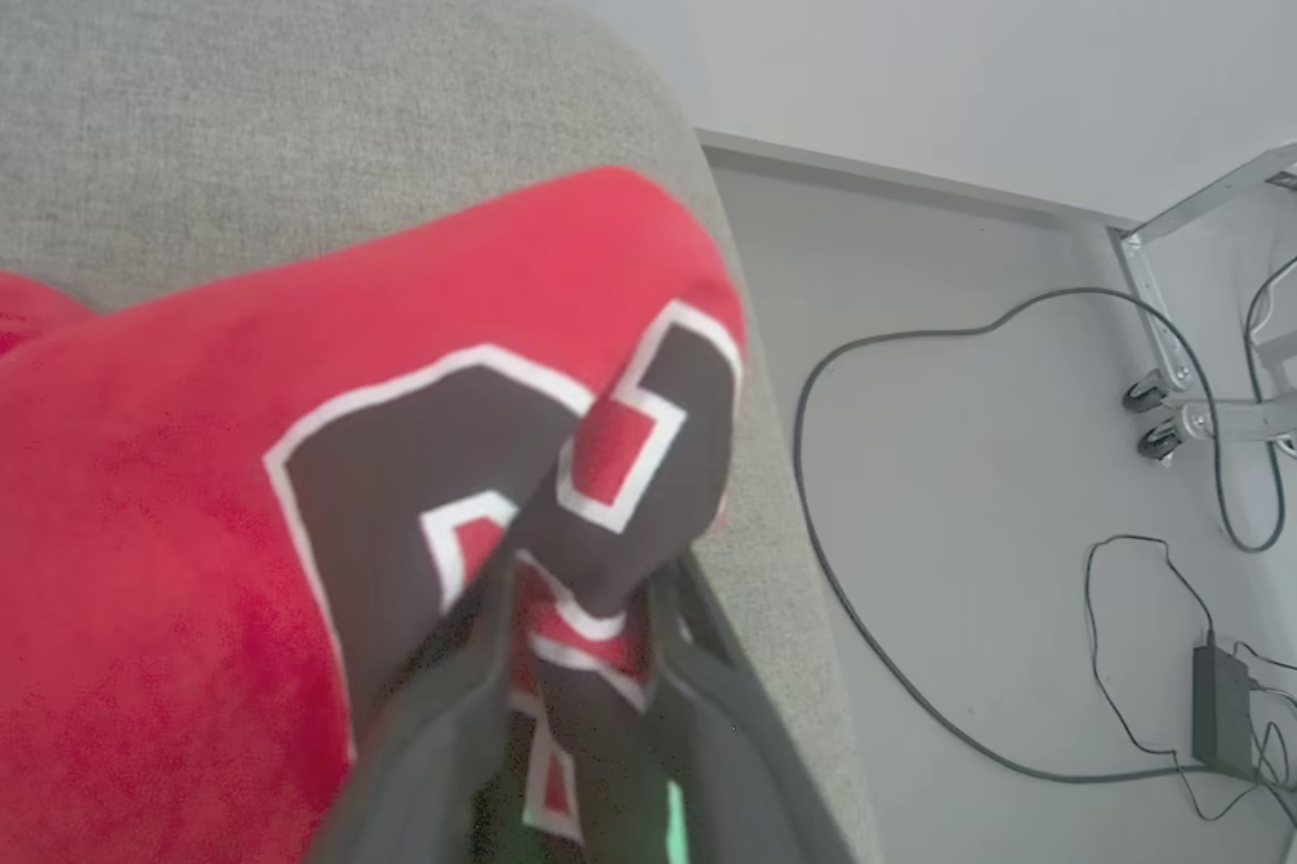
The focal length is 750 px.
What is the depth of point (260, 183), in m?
0.207
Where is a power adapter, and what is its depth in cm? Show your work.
Pixel: (1219, 678)
Edges: (1224, 654), (1224, 774)
Size in the image = 774 - 654 = 120 px
True size ≈ 14.3 cm
Distance = focal length × true size / size in the image = 750 × 14.3 / 120 = 89.4 cm
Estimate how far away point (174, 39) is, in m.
0.216
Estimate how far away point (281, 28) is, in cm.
21.2
